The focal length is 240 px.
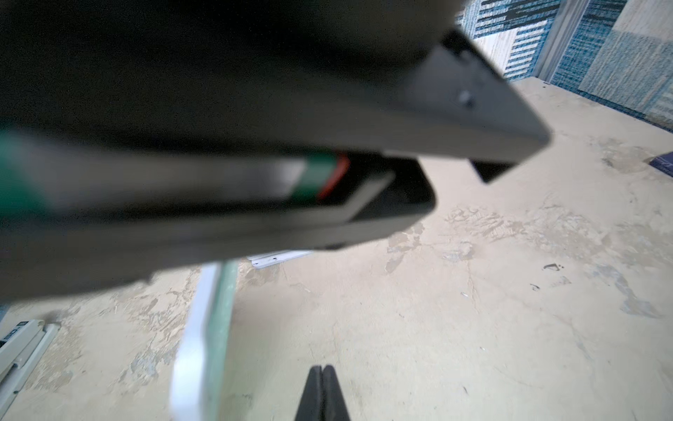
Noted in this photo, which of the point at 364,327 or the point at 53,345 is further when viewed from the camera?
the point at 53,345

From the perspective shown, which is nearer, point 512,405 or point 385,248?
point 512,405

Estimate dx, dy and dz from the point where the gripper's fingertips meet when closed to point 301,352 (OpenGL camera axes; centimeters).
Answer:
(-2.6, -9.5, -15.1)

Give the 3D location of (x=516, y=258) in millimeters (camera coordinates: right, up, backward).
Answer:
(217, -58, -268)

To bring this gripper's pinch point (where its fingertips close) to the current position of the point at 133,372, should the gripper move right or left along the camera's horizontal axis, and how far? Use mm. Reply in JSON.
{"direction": "left", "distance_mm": 215}

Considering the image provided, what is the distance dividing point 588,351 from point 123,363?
479mm

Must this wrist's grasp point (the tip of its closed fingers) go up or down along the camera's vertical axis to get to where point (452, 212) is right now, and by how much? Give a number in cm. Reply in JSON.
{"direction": "up", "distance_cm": 4.1}

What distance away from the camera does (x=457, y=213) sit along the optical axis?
30.8cm

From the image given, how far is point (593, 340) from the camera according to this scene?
0.723ft

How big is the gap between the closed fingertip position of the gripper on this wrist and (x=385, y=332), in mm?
180

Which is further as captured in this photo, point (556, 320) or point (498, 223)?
point (498, 223)

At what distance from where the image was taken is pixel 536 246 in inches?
10.70

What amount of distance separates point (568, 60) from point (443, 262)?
54.8 cm

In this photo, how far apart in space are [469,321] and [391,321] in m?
0.079

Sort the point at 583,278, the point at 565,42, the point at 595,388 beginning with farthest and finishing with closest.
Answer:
the point at 565,42
the point at 583,278
the point at 595,388

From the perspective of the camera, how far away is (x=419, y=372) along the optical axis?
0.226 metres

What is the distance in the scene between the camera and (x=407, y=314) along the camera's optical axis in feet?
0.831

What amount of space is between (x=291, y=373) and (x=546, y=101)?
576 mm

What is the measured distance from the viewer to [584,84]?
46.2 cm

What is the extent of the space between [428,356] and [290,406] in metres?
0.141

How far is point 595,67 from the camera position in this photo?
17.66 inches

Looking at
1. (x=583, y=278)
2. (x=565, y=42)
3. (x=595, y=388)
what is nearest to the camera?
(x=595, y=388)

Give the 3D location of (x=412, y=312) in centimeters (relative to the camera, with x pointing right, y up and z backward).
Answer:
(9.3, -10.9, -25.3)

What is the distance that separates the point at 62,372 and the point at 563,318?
0.548 m

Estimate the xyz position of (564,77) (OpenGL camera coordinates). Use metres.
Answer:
(0.505, 0.252, -0.496)

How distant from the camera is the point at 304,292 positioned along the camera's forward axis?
0.919 feet

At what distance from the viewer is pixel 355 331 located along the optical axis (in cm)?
25.1
